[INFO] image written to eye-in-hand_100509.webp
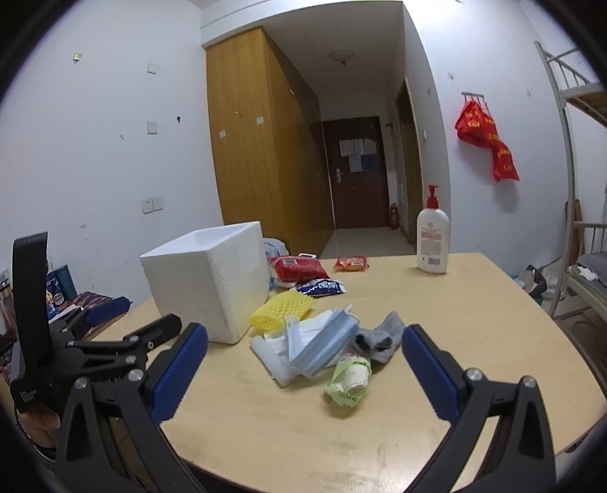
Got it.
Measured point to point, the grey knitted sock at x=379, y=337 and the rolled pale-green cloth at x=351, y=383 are 7.2 cm apart.
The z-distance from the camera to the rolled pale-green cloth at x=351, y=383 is 20.8 cm.
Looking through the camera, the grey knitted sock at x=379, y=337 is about 25.6 cm away.
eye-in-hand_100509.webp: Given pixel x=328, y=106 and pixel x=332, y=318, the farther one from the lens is pixel x=328, y=106.
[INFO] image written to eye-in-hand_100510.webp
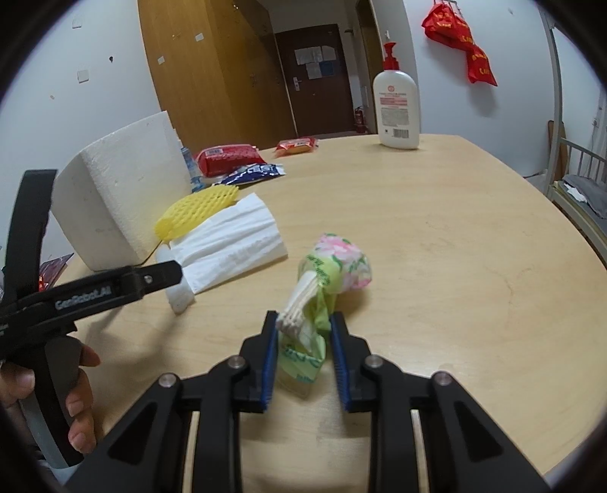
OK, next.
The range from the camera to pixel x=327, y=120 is 349.2 cm.
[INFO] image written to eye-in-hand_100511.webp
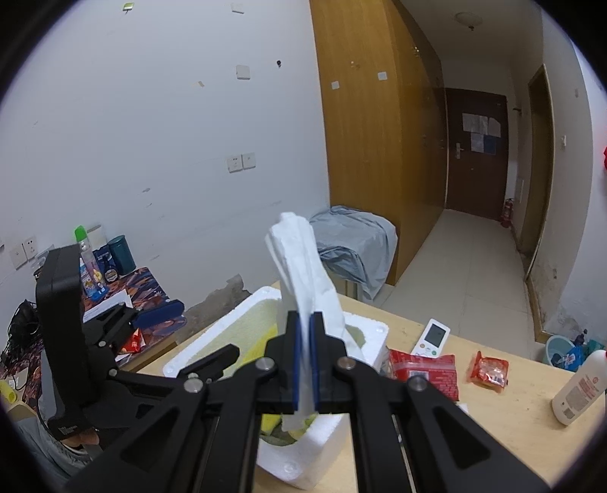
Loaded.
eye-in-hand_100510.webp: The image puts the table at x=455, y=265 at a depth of 15.1 cm.
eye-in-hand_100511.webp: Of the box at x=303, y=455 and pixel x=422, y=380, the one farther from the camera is the box at x=303, y=455.
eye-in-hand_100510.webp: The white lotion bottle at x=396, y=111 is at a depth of 31.2 cm.
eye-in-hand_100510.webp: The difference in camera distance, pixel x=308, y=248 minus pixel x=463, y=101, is -81.1 cm.
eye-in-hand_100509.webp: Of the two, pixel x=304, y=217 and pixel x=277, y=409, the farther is pixel x=304, y=217.
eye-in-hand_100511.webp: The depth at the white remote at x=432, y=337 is 35.8 cm.
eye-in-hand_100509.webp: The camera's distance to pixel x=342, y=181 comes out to 402.4 cm.
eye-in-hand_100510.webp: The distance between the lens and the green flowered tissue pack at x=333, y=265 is 11.2 cm.
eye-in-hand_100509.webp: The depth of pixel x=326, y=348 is 24.8 cm.
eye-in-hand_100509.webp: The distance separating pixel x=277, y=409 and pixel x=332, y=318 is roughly 12.6 cm.
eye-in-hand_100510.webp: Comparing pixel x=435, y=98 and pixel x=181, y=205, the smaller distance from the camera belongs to pixel x=181, y=205.
